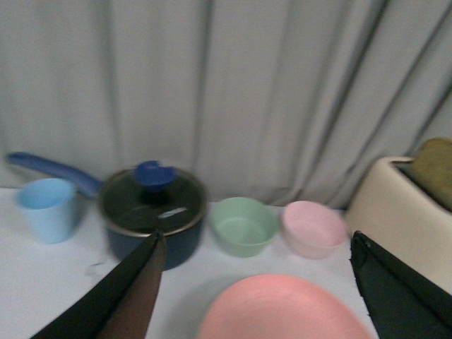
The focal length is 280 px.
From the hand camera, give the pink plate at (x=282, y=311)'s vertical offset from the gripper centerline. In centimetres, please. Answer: Offset is 30.0 cm down.
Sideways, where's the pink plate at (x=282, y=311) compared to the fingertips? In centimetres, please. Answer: 7.3 cm right or so.
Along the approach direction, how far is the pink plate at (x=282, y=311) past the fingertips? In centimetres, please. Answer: Approximately 17.1 cm.
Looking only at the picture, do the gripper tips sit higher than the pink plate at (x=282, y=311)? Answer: Yes.
